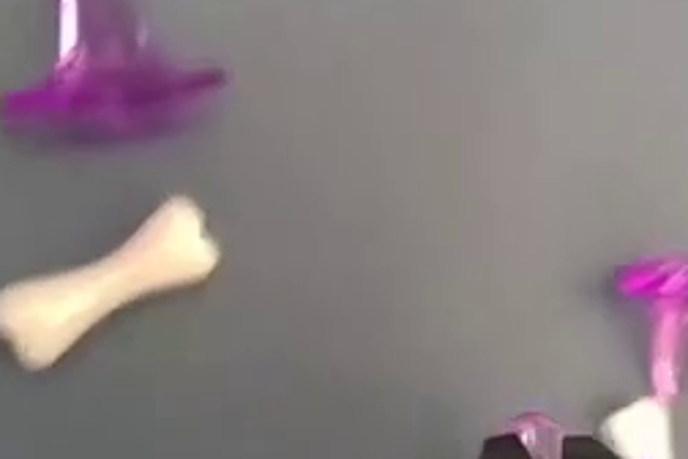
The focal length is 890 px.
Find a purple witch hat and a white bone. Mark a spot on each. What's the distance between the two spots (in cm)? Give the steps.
Purple witch hat: pixel (118, 91), depth ≈ 9.6 cm
White bone: pixel (45, 310), depth ≈ 9.4 cm
Offset in the image plane ≈ 2.5 cm
Depth offset = 9.6 - 9.4 = 0.2 cm
Straight-line distance = √(offset in the image plane² + depth offset²) = √(2.5² + 0.2²) = 2.5 cm
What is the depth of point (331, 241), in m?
0.113
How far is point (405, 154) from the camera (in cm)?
11.7
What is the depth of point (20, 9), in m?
0.096
